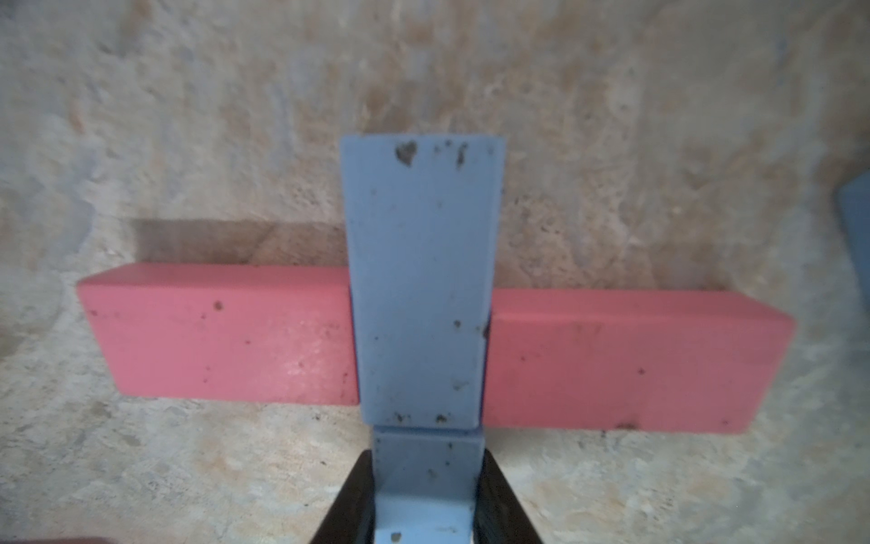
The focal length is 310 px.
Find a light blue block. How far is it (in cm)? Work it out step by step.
Pixel: (427, 463)
Endpoints: (375, 485), (476, 485)
Size in the image = 476 - 375 = 101 px
True size ≈ 2.6 cm
Distance from the camera = focal length * true size / size in the image = 310 * 2.6 / 101 = 8.0 cm
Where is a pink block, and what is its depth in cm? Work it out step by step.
Pixel: (599, 359)
Endpoints: (636, 428), (640, 291)
Size in the image = sqrt((640 - 636)^2 + (428 - 291)^2) = 137 px
True size ≈ 3.0 cm
Distance from the camera = focal length * true size / size in the image = 310 * 3.0 / 137 = 6.8 cm
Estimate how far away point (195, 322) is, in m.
0.068
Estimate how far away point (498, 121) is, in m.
0.063
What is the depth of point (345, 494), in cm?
7.4
